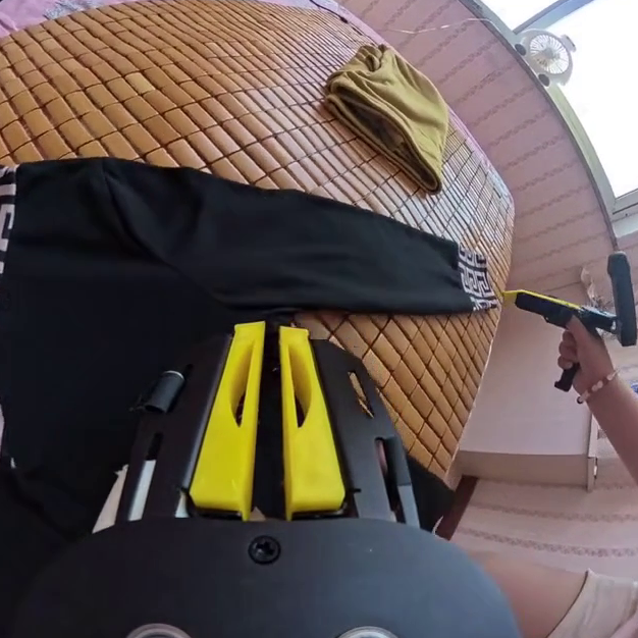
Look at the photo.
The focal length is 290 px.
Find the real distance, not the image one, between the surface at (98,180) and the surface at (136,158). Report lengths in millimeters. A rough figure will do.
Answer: roughly 54 millimetres
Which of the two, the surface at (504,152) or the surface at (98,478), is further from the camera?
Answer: the surface at (504,152)
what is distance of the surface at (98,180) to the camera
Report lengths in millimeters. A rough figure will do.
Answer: roughly 195 millimetres
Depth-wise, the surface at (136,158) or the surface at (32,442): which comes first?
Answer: the surface at (32,442)
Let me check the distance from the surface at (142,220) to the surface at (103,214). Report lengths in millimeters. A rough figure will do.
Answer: roughly 37 millimetres
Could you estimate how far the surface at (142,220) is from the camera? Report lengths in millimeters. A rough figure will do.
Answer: roughly 218 millimetres
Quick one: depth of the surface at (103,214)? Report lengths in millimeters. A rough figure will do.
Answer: roughly 196 millimetres
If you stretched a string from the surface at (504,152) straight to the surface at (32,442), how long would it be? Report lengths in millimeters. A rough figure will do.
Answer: roughly 2147 millimetres
